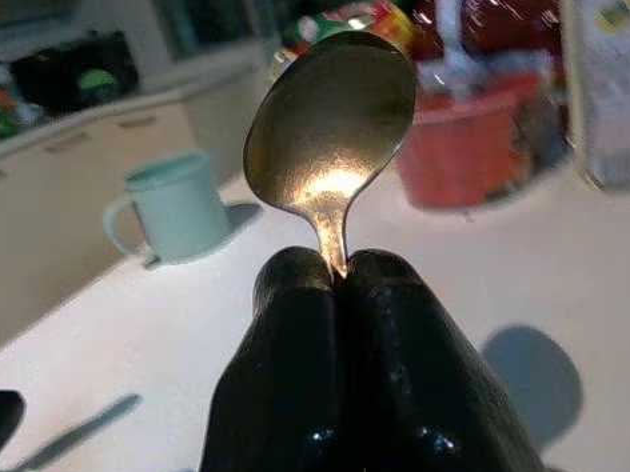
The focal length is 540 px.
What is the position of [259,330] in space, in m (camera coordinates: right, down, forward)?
(-0.007, 0.012, 0.071)

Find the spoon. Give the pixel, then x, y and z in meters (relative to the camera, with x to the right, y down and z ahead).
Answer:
[329, 127], at (0.003, -0.024, 0.120)

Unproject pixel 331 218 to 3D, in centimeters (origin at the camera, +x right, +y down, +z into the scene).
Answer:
(0.3, -0.4, 11.5)

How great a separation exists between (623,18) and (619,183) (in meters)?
0.107

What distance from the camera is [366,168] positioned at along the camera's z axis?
0.117 metres

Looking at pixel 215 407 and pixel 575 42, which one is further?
pixel 575 42

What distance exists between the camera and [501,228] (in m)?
0.382

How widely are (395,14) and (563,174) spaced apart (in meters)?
0.223

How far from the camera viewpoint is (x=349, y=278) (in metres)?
0.097

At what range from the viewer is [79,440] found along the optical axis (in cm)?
28.4

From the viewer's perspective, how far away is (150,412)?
29.0 centimetres

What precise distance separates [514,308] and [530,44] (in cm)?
23.8

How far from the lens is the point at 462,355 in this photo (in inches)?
2.63

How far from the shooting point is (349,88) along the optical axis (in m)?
0.122

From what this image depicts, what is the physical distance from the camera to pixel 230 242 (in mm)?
488

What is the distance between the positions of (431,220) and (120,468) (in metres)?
0.274

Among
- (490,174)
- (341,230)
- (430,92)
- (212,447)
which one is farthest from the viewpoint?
(430,92)

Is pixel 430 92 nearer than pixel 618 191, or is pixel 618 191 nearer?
pixel 618 191
